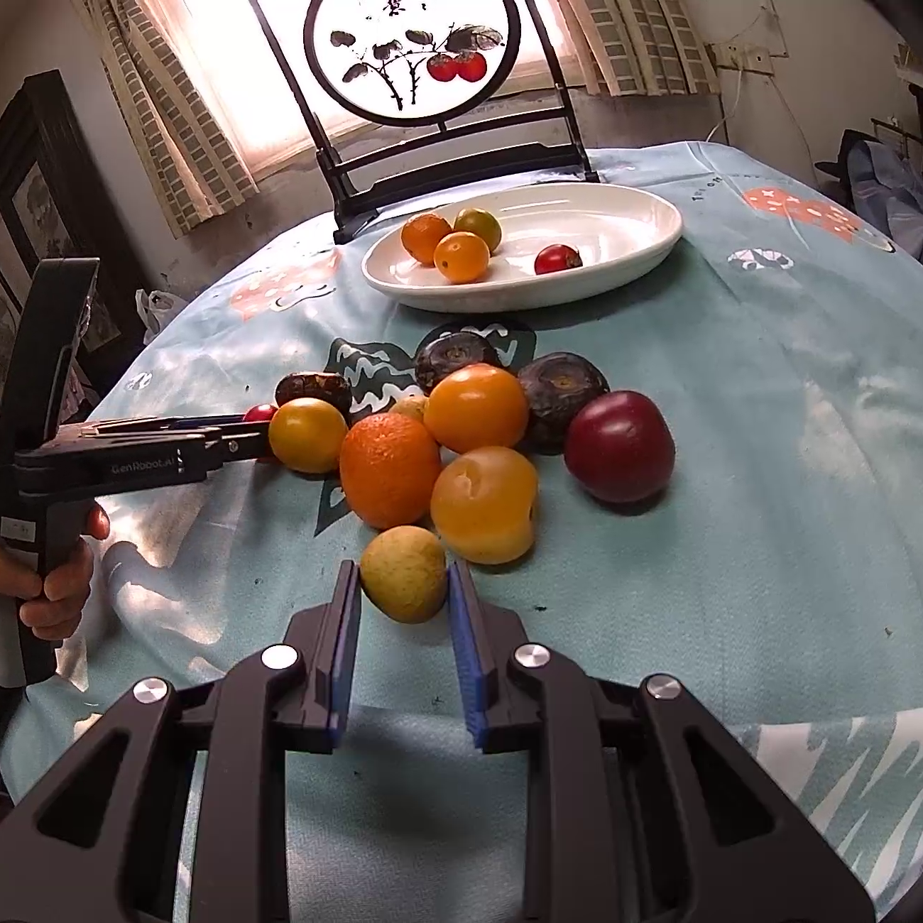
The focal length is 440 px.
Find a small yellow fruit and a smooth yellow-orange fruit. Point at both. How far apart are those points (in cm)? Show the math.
Small yellow fruit: at (402, 562), depth ≈ 11.5 cm
Smooth yellow-orange fruit: at (485, 495), depth ≈ 13.3 cm
Offset across the image ≈ 3.0 cm
Depth offset = 13.3 − 11.5 = 1.8 cm
Total distance = √(offset across the image² + depth offset²) = √(3.0² + 1.8²) = 3.5 cm
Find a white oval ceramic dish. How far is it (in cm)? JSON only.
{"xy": [623, 232], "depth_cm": 28.6}
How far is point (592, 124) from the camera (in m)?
0.794
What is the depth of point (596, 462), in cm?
13.3
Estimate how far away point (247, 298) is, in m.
0.479
